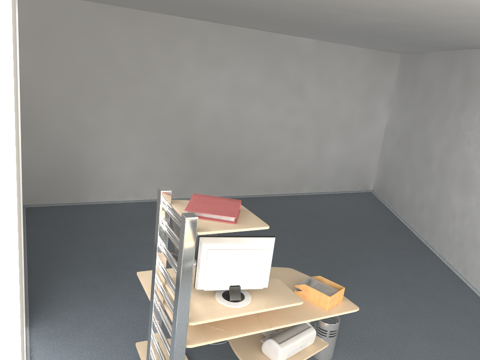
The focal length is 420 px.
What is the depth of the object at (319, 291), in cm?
321.5
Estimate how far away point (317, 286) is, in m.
3.215
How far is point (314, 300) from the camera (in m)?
3.200
